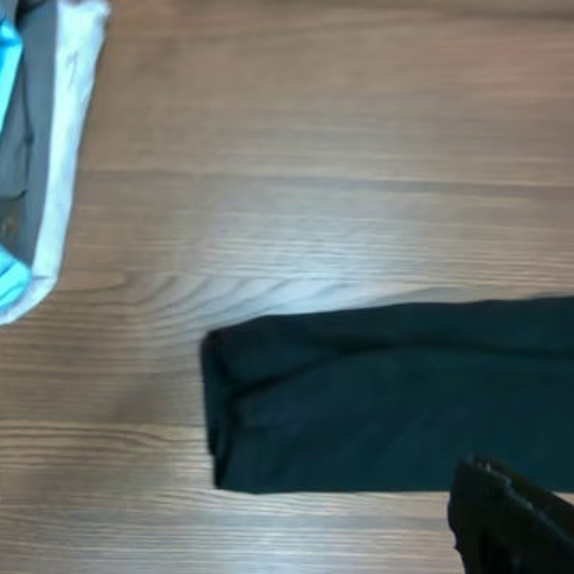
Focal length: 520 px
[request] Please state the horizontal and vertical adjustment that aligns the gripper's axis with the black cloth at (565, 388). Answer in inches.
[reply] 11.1 in to the right, 7.5 in down.
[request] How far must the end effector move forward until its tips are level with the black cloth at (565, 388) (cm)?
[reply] 27.7 cm.
